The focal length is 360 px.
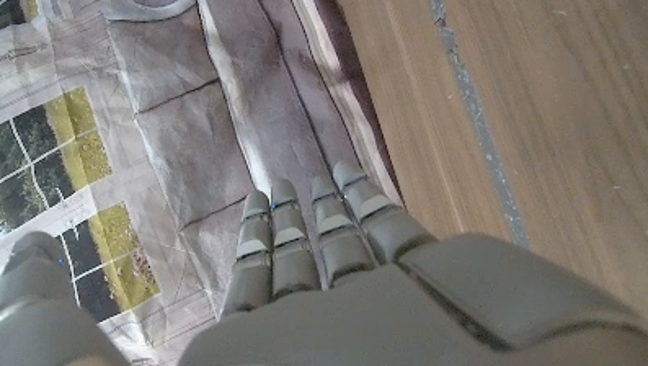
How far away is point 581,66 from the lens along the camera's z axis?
0.674 feet

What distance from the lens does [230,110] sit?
0.595 m

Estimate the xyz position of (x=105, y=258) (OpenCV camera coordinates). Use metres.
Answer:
(-0.335, 0.106, 0.499)

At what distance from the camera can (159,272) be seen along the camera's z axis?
0.530m

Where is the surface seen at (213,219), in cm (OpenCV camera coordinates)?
(-18.7, 5.6, 58.2)

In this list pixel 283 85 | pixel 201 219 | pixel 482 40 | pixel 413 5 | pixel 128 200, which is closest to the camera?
pixel 482 40

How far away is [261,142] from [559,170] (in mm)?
437

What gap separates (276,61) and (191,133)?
0.613ft

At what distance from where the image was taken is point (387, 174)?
1.940 ft

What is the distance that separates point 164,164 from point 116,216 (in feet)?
0.342

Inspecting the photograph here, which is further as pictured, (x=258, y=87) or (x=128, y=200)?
(x=258, y=87)

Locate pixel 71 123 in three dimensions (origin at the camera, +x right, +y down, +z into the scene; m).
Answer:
(-0.404, -0.089, 0.523)

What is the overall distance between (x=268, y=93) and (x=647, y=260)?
0.517 meters

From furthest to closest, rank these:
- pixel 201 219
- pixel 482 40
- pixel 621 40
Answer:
pixel 201 219 > pixel 482 40 > pixel 621 40

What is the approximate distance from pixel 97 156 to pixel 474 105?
1.674 feet

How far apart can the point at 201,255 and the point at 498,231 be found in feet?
1.383

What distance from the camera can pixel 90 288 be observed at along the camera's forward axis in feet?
1.630

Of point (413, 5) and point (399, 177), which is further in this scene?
point (399, 177)

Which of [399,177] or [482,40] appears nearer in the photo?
[482,40]

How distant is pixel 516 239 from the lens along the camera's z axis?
0.301m

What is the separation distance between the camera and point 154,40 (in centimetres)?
60.4

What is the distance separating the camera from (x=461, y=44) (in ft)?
0.996

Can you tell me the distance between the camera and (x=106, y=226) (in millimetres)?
505
